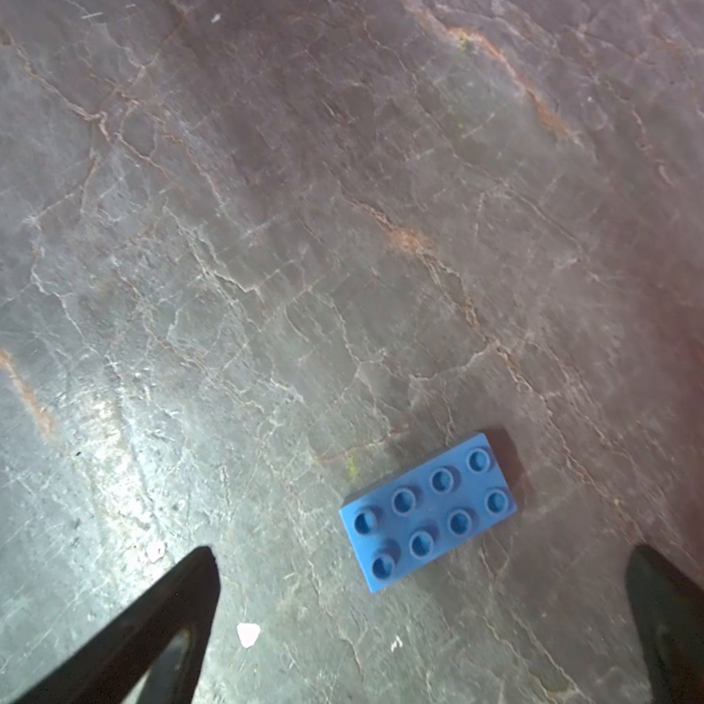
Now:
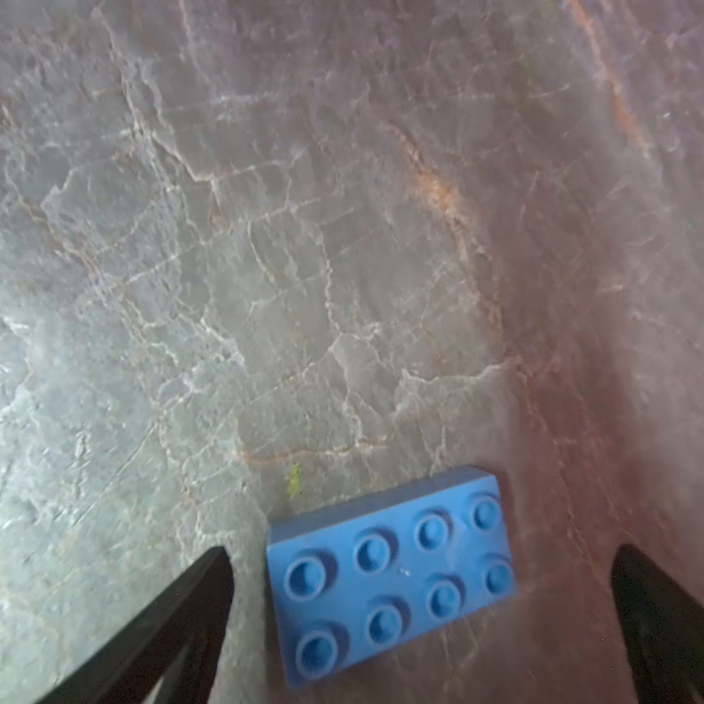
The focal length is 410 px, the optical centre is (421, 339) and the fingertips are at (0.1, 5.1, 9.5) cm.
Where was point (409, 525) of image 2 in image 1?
[425, 478]
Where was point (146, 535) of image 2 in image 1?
[271, 519]
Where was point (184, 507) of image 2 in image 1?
[288, 498]
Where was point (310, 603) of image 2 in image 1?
[371, 539]
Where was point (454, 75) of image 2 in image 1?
[399, 147]
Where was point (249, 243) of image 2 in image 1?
[287, 321]
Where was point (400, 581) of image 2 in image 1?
[427, 515]
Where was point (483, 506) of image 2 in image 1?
[476, 455]
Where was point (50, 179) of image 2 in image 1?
[167, 321]
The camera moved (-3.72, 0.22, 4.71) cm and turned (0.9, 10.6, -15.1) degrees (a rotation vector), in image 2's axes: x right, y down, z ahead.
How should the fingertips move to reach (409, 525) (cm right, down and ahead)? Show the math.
Same point in image 1: (425, 478)
Lens distortion: small
Corrected for the turn = (425, 478) rotated by (-0.9, -10.6, 15.1) degrees = (310, 475)
Parallax in x = 310 − 409 = -99 px
Pixels from centre = 310 − 421 = -111 px
Depth = (focal length × move right − pixels from centre × move ahead) / parallax = (410 × (-3.72) − (-111) × 4.71) / (-99) = (-1525.2 − (-522.81)) / (-99) = -1002.39 / (-99) = 10.1 cm
Right of the camera ≈ -0.3 cm
Down from the camera ≈ 4.3 cm
From the fingertips = (right, down, depth) − fingertips = (-0.3, 4.3, 10.1) − (0.1, 5.1, 9.5) = (-0.4, -0.8, 0.6) cm
Would closing now pinch that exact spot? maybe
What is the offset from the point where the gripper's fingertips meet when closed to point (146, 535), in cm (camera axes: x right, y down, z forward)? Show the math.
Same point in image 1: (271, 519)
Lens distortion: small, but non-square pixels can throw off triangulation
Estimated depth ≈ 10.7 cm
Right of the camera ≈ -7.2 cm
Down from the camera ≈ 4.8 cm
From the fingertips = (right, down, depth) − fingertips = (-7.2, 4.8, 10.7) − (0.1, 5.1, 9.5) = (-7.3, -0.3, 1.2) cm
Would closing now pinch that exact spot? no
